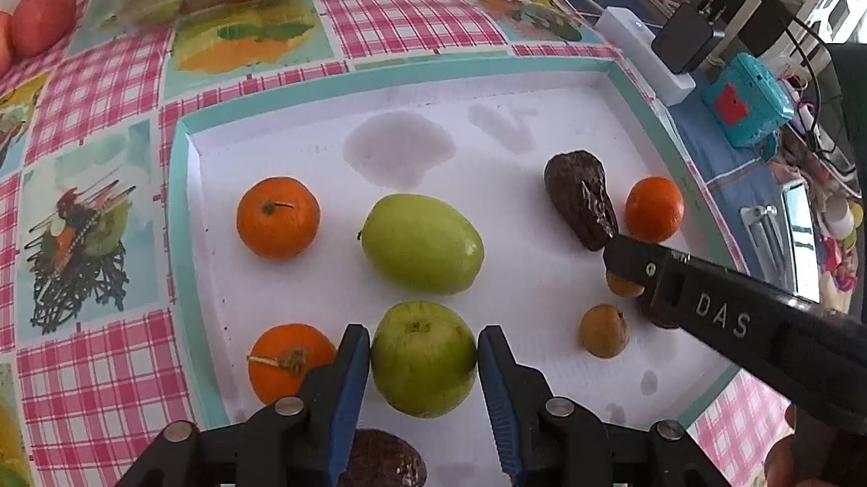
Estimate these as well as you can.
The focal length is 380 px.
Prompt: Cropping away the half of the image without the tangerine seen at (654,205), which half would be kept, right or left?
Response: right

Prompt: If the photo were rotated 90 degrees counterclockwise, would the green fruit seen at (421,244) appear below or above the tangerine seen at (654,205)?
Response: below

